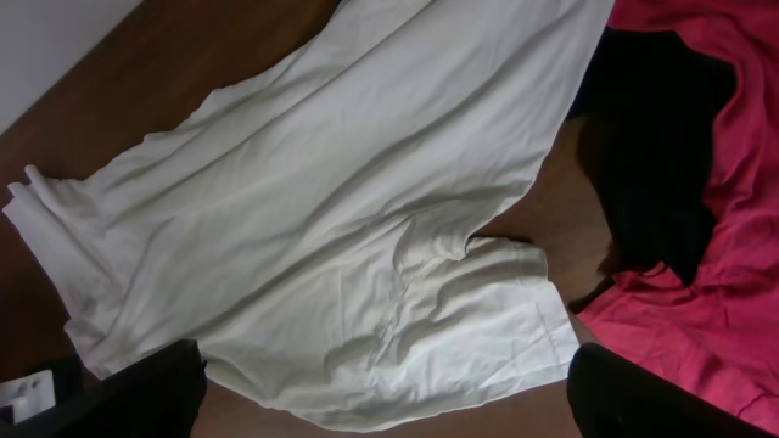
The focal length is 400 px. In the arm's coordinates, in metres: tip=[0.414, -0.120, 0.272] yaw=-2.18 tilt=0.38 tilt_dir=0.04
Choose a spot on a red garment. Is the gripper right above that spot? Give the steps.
Red garment: pixel (696, 332)
Where the gripper would land: (460, 219)
Gap right in the image: about 0.187 m
Gap up in the image: about -0.079 m
Image right, in the arm's axes = (cos(yaw), sin(yaw)) = (cos(-2.18), sin(-2.18)) = (-0.572, -0.820)
Image up, in the arm's axes = (-sin(yaw), cos(yaw)) = (0.820, -0.572)
Move = gap right * image right + gap up * image up = 0.187 * (-0.572, -0.820) + (-0.079) * (0.820, -0.572) = (-0.172, -0.108) m
Goal = tip + move = (0.414, -0.120) + (-0.172, -0.108) = (0.242, -0.228) m
Length of the move = sqrt((-0.172)^2 + (-0.108)^2) = 0.203 m
Lined up (within 0.02 m)? 0.203 >= 0.02, so no
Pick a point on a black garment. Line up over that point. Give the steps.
Black garment: pixel (655, 90)
Where the gripper would land: (460, 219)
Gap right in the image: about 0.142 m
Gap up in the image: about 0.105 m
Image right, in the arm's axes = (cos(yaw), sin(yaw)) = (cos(-2.18), sin(-2.18)) = (-0.572, -0.820)
Image up, in the arm's axes = (-sin(yaw), cos(yaw)) = (0.820, -0.572)
Move = gap right * image right + gap up * image up = 0.142 * (-0.572, -0.820) + 0.105 * (0.820, -0.572) = (0.005, -0.176) m
Goal = tip + move = (0.414, -0.120) + (0.005, -0.176) = (0.419, -0.296) m
Length of the move = sqrt(0.005^2 + (-0.176)^2) = 0.176 m
Lined up already (within 0.02 m)? 0.176 >= 0.02, so no
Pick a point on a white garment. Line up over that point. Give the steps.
White garment: pixel (261, 237)
Where the gripper would land: (460, 219)
Gap right in the image: about -0.205 m
Gap up in the image: about -0.027 m
Image right, in the arm's axes = (cos(yaw), sin(yaw)) = (cos(-2.18), sin(-2.18)) = (-0.572, -0.820)
Image up, in the arm's axes = (-sin(yaw), cos(yaw)) = (0.820, -0.572)
Move = gap right * image right + gap up * image up = -0.205 * (-0.572, -0.820) + (-0.027) * (0.820, -0.572) = (0.095, 0.184) m
Goal = tip + move = (0.414, -0.120) + (0.095, 0.184) = (0.509, 0.064) m
Length of the move = sqrt(0.095^2 + 0.184^2) = 0.207 m
Lined up already (within 0.02 m)? 0.207 >= 0.02, so no
